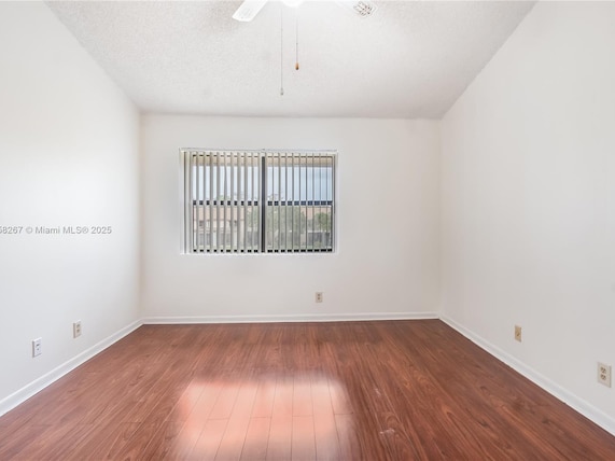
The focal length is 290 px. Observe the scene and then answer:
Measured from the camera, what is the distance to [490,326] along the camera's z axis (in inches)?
99.1

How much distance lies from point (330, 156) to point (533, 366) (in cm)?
269

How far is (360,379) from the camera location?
207 cm

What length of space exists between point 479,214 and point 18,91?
139 inches

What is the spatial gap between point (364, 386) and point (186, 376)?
128cm

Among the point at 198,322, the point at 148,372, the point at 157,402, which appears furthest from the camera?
the point at 198,322

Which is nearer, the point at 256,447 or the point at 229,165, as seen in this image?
the point at 256,447

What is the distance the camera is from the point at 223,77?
108 inches

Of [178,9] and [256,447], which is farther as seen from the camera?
[178,9]

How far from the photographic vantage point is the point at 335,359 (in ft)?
7.88

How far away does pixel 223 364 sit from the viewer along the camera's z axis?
2358mm

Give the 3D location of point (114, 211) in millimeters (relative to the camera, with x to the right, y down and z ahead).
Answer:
(-1803, -177, 2826)

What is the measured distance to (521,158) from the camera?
2.17m

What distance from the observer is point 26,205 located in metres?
1.91

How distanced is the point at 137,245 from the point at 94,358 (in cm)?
116

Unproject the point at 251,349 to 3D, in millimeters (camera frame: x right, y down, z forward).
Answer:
(-491, 1056, 2627)

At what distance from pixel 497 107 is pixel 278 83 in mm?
1952

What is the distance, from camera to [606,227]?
1.55 m

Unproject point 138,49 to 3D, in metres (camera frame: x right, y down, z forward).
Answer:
(-1.36, -1.47, 2.43)

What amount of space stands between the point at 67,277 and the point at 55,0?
1.91 metres

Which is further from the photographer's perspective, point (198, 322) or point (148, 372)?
point (198, 322)

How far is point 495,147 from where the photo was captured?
96.5 inches

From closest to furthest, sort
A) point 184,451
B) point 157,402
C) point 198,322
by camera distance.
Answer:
point 184,451 < point 157,402 < point 198,322
